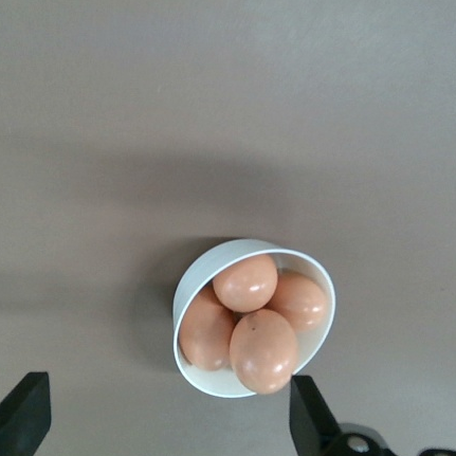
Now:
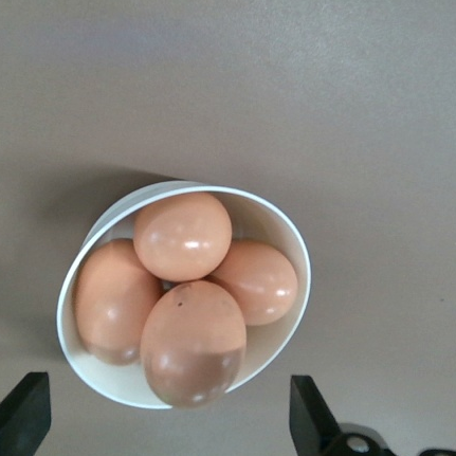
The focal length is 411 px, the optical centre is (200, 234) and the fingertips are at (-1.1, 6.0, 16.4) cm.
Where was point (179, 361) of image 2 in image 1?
[258, 365]
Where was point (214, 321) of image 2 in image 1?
[276, 336]
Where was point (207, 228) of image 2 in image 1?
[262, 275]
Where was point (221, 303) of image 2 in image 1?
[279, 324]
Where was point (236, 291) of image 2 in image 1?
[285, 313]
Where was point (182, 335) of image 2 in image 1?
[258, 348]
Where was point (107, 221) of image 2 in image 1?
[199, 282]
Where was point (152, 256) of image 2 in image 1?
[230, 299]
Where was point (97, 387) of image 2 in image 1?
[199, 387]
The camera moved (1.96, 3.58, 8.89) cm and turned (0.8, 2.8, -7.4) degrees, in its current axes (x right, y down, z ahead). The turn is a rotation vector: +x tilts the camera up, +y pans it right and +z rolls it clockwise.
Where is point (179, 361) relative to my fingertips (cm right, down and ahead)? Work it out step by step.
In image 1: (258, 365)
Lens distortion: small
With the camera's turn undone = (258, 365) rotated by (-0.8, -2.8, 7.4) degrees = (220, 376)
Disparity in x = 220 - 179 = 41 px
Pixels from centre = 220 - 200 = 20 px
Depth = (focal length * move right - pixels from centre * move ahead) / disparity = (411 * 1.96 - 20 * 8.89) / 41 = (805.56 - 177.8) / 41 = 627.76 / 41 = 15.3 cm
Right of the camera = (x - centre x) * depth / focal length = (179 - 200) * 15.3 / 411 = -0.8 cm
Down from the camera = (y - centre y) * depth / focal length = (361 - 234) * 15.3 / 411 = 4.7 cm
Offset = (right, down, depth) - fingertips = (-0.8, 4.7, 15.3) - (-1.1, 6.0, 16.4) = (0.3, -1.3, -1.1) cm
Would the fingertips close on that exact spot? maybe
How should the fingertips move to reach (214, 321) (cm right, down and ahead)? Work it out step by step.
In image 1: (276, 336)
Lens distortion: small
With the camera's turn undone = (276, 336) rotated by (-0.8, -2.8, 7.4) degrees = (242, 349)
Disparity in x = 242 - 214 = 28 px
Pixels from centre = 242 - 200 = 42 px
Depth = (focal length * move right - pixels from centre * move ahead) / disparity = (411 * 1.96 - 42 * 8.89) / 28 = (805.56 - 373.38) / 28 = 432.18 / 28 = 15.4 cm
Right of the camera = (x - centre x) * depth / focal length = (214 - 200) * 15.4 / 411 = 0.5 cm
Down from the camera = (y - centre y) * depth / focal length = (321 - 234) * 15.4 / 411 = 3.3 cm
Offset = (right, down, depth) - fingertips = (0.5, 3.3, 15.4) - (-1.1, 6.0, 16.4) = (1.6, -2.7, -1.0) cm
Would the fingertips close on that exact spot? no
